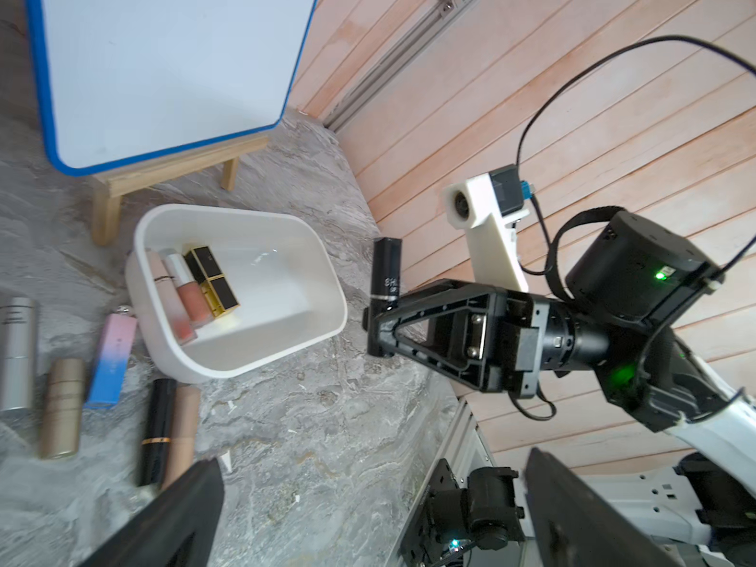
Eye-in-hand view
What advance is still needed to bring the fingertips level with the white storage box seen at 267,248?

35.7 centimeters

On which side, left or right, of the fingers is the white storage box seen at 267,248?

left

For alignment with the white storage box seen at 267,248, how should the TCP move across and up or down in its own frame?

14.5 centimeters left / 7.0 centimeters down

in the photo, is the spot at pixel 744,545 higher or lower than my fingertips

lower

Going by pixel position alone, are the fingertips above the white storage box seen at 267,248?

no

